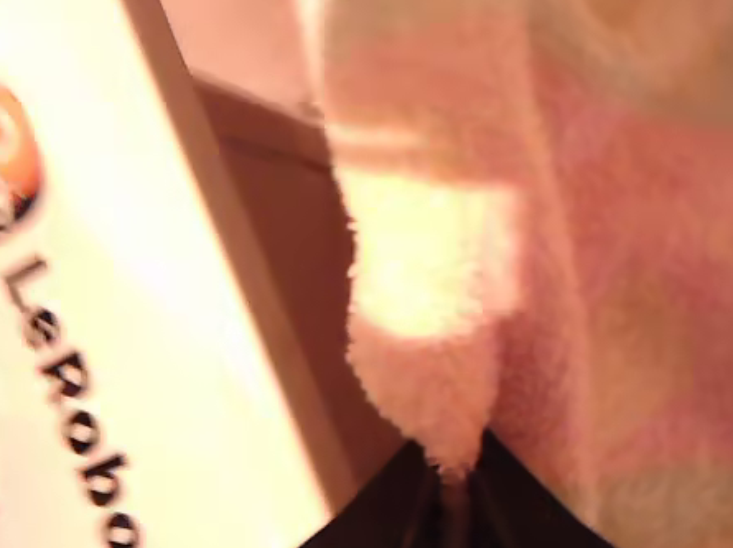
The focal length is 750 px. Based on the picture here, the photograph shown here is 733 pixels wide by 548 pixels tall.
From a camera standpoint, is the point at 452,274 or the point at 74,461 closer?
the point at 452,274

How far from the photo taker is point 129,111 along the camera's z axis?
9.35 inches

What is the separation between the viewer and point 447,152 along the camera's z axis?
14.9cm

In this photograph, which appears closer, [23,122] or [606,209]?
[606,209]

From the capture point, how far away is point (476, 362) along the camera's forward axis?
0.13m

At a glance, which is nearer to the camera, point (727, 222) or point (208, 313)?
point (727, 222)

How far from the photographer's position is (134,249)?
24.1cm

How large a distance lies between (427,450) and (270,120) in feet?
0.46

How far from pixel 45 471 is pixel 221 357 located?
0.08m

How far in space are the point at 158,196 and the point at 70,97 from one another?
0.04m

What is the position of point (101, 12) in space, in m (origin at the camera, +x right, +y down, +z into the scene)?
(-0.080, -0.080, 0.240)

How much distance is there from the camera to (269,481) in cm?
22.5

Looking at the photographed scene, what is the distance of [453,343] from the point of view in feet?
0.42

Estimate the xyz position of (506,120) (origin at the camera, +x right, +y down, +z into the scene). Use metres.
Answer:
(0.029, -0.032, 0.153)

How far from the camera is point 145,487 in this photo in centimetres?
24.6

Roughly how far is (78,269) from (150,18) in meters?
0.08

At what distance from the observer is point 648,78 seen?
162 millimetres
